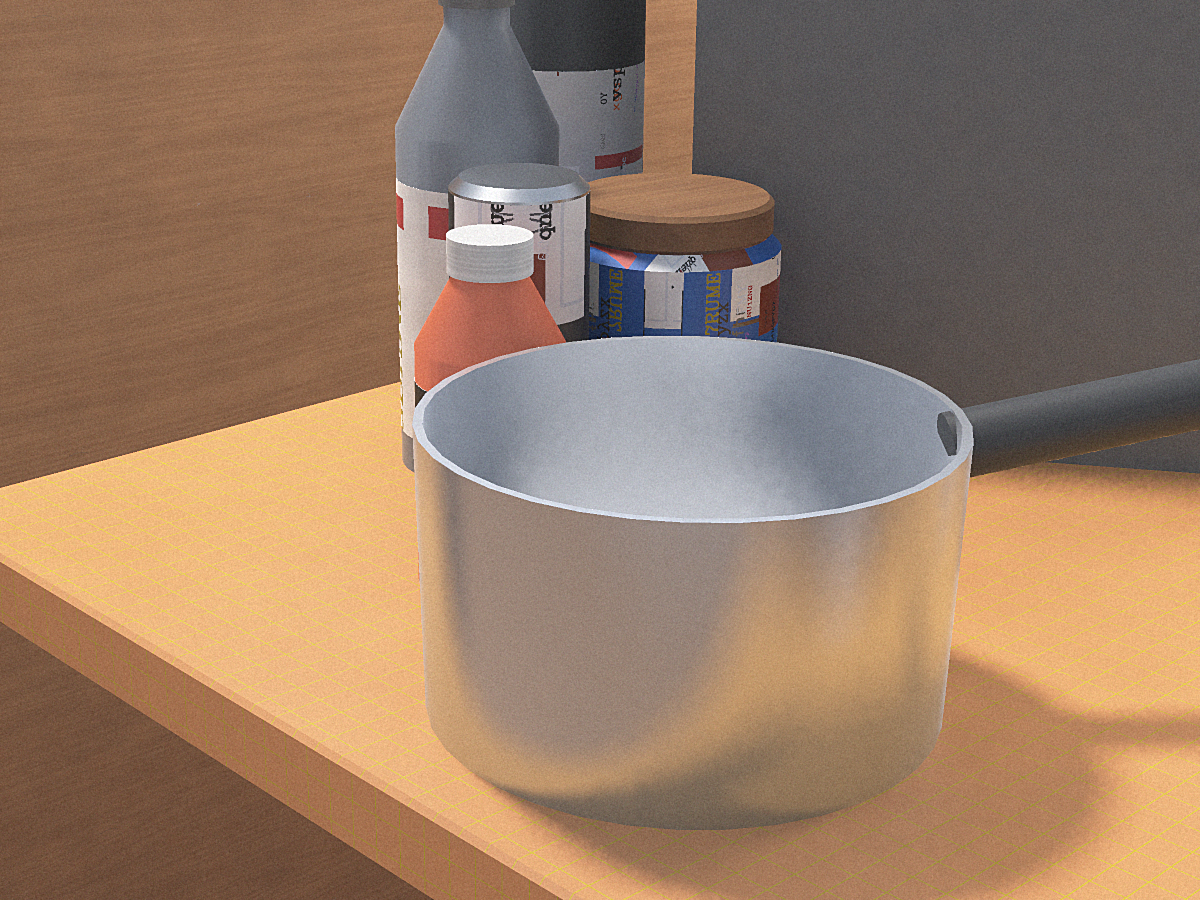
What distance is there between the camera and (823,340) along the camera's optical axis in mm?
853

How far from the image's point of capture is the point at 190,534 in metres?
0.767

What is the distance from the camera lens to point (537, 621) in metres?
0.560

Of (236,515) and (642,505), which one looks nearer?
(642,505)

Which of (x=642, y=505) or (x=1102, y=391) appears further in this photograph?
(x=642, y=505)

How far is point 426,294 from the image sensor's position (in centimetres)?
79.9

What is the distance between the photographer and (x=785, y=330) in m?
0.854

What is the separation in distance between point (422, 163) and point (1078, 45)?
0.861 feet

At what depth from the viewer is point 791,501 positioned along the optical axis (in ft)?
2.293

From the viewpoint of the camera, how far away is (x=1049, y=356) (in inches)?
33.00

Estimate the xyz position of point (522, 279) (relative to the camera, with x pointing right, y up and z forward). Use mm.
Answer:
(-27, 58, 690)

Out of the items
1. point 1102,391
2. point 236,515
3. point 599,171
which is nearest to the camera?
point 1102,391

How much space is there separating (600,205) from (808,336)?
0.417ft

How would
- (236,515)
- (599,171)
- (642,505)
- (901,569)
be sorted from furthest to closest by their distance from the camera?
1. (599,171)
2. (236,515)
3. (642,505)
4. (901,569)

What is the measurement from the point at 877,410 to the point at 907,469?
0.90 inches

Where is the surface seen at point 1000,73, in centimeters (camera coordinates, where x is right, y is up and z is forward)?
(16.0, 15.0, 80.3)

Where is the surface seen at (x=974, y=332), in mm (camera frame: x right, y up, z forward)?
(156, 49, 840)

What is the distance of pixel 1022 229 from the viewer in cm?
82.2

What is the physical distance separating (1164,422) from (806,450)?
0.409 feet

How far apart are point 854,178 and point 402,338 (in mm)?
197

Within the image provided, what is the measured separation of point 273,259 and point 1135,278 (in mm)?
596

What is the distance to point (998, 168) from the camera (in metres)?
0.816

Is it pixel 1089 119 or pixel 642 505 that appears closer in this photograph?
pixel 642 505
